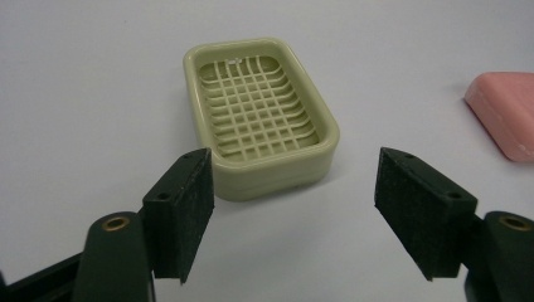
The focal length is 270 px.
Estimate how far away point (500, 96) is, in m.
0.208
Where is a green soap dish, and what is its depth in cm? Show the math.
Location: (267, 128)
Endpoints: (197, 130), (320, 96)
Apparent span = √((320 - 197)² + (130 - 96)²) = 128 px
True span ≈ 8.4 cm
Distance from the camera = focal length × true span / apparent span = 270 × 8.4 / 128 = 17.7 cm
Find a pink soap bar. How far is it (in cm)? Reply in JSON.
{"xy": [499, 95], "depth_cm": 20.9}
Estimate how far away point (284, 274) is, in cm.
14.7
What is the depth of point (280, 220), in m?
0.166
